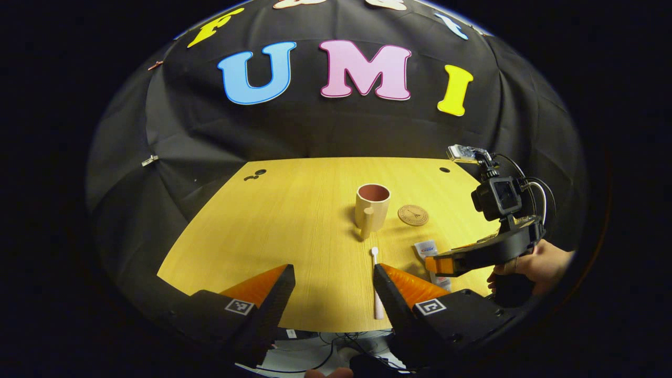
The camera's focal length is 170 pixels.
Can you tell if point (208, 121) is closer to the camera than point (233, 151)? Yes
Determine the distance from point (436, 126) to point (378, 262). 69.5 centimeters
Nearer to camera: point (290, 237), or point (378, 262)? Point (378, 262)
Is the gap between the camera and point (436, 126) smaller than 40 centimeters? No
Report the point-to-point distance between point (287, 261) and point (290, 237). 7.7 centimeters
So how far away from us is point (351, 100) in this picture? 55.6 centimeters
